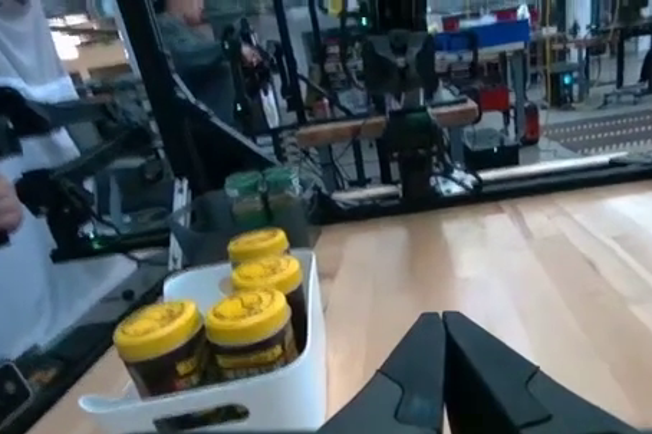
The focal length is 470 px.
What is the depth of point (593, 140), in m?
3.728
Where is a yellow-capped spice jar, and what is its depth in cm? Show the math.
Location: (249, 329)
Opposite edges: (209, 341), (289, 325)
Apparent size = sqrt((289 - 209)^2 + (341 - 325)^2) = 82 px
True size: about 4.8 cm
Distance = focal length * true size / apparent size = 470 * 4.8 / 82 = 27.5 cm
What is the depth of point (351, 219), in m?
0.737
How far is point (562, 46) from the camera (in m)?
4.238
